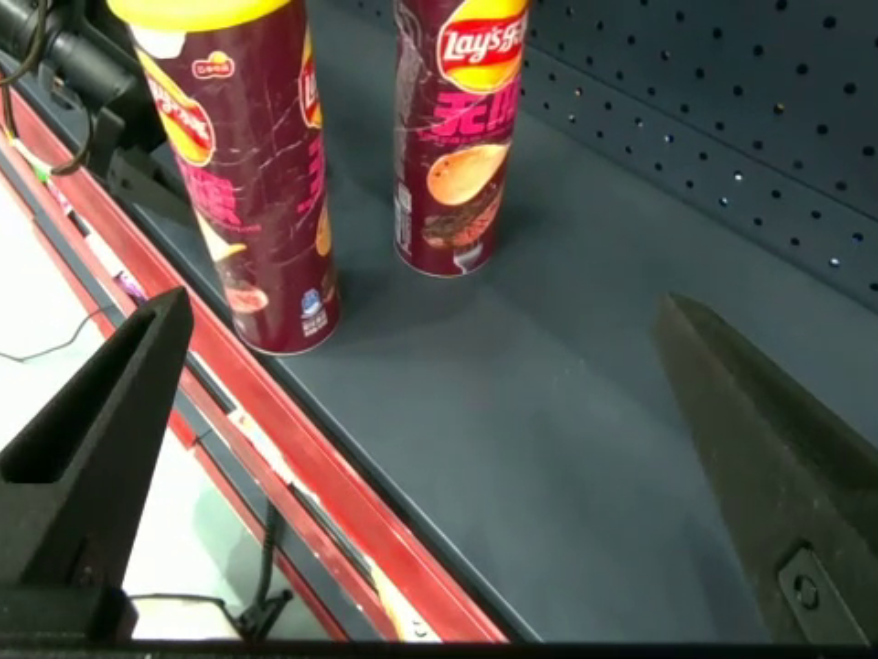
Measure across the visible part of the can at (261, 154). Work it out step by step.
Physical size ≈ 5.9 cm
Edges: (185, 184), (320, 132)
Apparent size = √((320 − 185)² + (184 − 132)²) = 145 px
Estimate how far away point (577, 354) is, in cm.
33.3
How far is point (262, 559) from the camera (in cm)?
111.4
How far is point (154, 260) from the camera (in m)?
0.406
